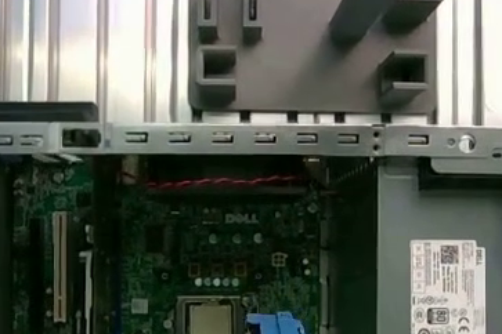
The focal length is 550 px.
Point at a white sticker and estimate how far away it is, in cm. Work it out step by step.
Pixel: (448, 269)
Edge pixels: (411, 310), (484, 310)
Size in pixels = 484 - 411 = 73 px
True size ≈ 4.1 cm
Distance = focal length × true size / size in pixels = 550 × 4.1 / 73 = 30.9 cm
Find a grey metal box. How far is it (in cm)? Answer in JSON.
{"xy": [393, 214], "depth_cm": 30.2}
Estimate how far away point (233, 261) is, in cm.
43.8
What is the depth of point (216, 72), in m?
0.438
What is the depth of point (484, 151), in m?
0.292
